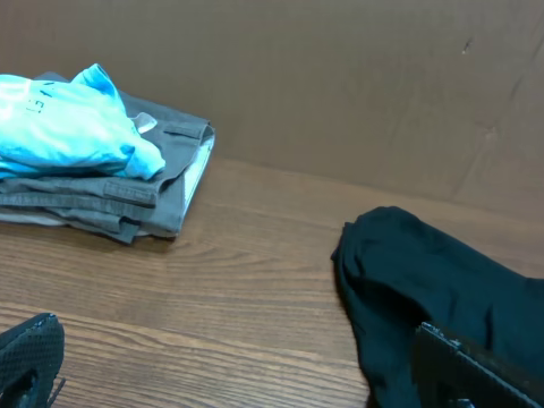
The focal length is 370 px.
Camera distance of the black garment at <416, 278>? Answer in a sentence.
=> The estimated depth of the black garment from the camera is 37.5 cm.
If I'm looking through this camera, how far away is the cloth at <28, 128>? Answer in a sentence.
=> The z-distance from the camera to the cloth at <28, 128> is 33.0 cm.
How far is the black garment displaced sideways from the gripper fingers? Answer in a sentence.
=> To line the gripper up with the black garment, it needs to move 18.0 cm to the right.
